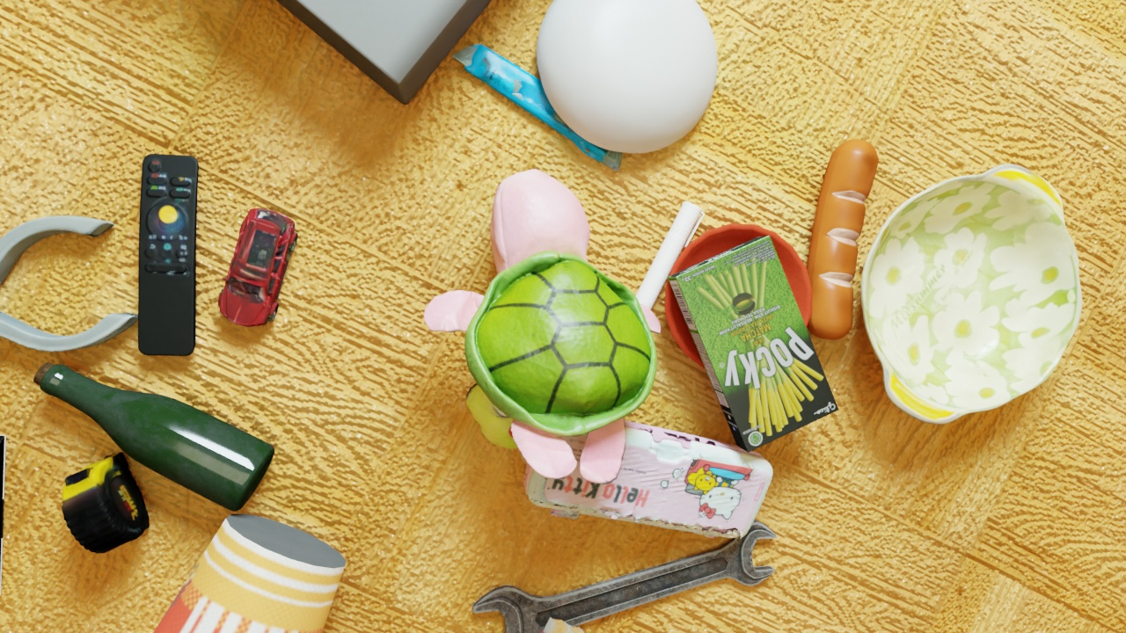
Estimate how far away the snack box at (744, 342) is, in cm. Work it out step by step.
Edges: (719, 252), (795, 429)
Real size parallel to the image plane ~ 15.1 cm
Size in the image = sqrt((795 - 719)**2 + (429 - 252)**2) = 193 px
Focal length ~ 810 px
Depth = focal length * real size / size in the image = 810 * 15.1 / 193 = 63.4 cm
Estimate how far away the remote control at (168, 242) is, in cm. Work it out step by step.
Edges: (169, 155), (165, 355)
Real size parallel to the image plane ~ 15.2 cm
Size in the image = sqrt((169 - 165)**2 + (355 - 155)**2) = 200 px
Depth = focal length * real size / size in the image = 810 * 15.2 / 200 = 61.6 cm
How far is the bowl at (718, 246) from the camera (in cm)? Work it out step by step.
Edges: (665, 317), (805, 264)
Real size parallel to the image plane ~ 12.2 cm
Size in the image = sqrt((805 - 665)**2 + (317 - 264)**2) = 150 px
Depth = focal length * real size / size in the image = 810 * 12.2 / 150 = 65.9 cm
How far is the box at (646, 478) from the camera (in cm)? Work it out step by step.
Edges: (525, 470), (762, 503)
Real size parallel to the image plane ~ 18.8 cm
Size in the image = sqrt((762 - 525)**2 + (503 - 470)**2) = 239 px
Depth = focal length * real size / size in the image = 810 * 18.8 / 239 = 63.7 cm
